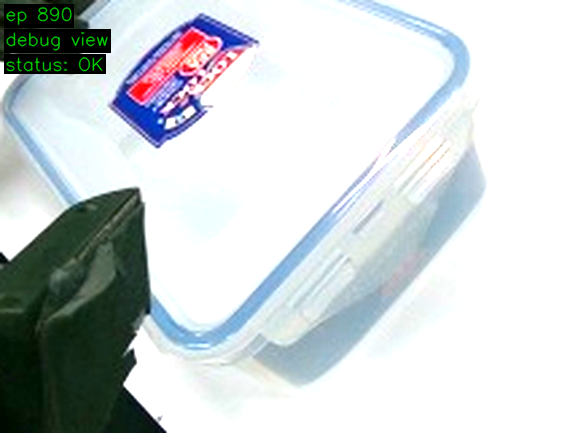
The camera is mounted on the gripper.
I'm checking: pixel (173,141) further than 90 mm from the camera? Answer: yes
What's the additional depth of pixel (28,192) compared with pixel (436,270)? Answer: 130 mm
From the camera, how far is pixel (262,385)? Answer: 218 mm
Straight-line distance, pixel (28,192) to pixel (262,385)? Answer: 200 mm
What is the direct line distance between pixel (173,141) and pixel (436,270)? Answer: 103 mm
